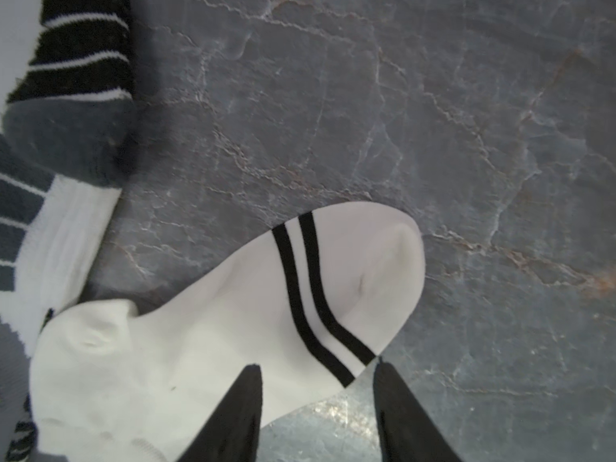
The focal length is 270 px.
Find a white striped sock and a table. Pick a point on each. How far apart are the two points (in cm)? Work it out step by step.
White striped sock: at (216, 315), depth ≈ 12.1 cm
Table: at (507, 157), depth ≈ 12.5 cm
Offset in the image plane ≈ 14.9 cm
Depth offset = 12.5 - 12.1 = 0.4 cm
Straight-line distance = √(offset in the image plane² + depth offset²) = √(14.9² + 0.4²) = 14.9 cm
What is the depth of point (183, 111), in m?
0.120
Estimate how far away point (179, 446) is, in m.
0.128
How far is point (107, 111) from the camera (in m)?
0.101
